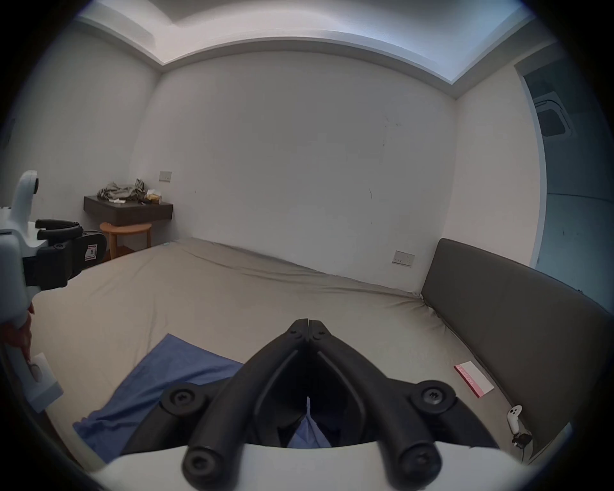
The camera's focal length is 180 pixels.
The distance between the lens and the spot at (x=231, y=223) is 1.33 m.
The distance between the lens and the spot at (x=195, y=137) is 1.21 m.
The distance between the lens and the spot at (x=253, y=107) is 1.13 m.
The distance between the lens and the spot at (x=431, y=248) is 1.22 m.
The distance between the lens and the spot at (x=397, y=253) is 1.26 m.
